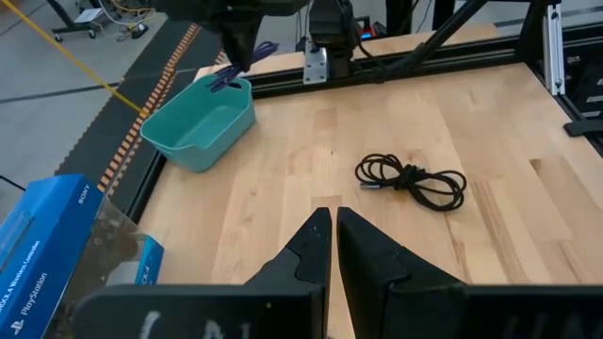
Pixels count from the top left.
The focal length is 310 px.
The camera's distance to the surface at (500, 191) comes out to 1.4 feet.
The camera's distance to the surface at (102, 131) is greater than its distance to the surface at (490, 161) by 5.9 feet.
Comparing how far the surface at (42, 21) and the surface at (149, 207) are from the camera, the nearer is the surface at (149, 207).
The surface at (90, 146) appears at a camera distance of 7.1 feet.
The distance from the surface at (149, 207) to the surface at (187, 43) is 9.6 feet.
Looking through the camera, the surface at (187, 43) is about 9.8 feet away.
